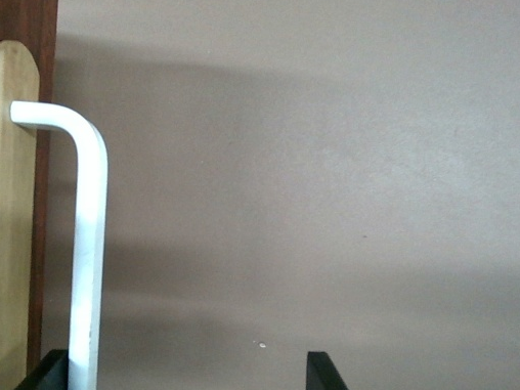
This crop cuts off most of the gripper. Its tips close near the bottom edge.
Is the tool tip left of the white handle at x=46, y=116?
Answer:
no
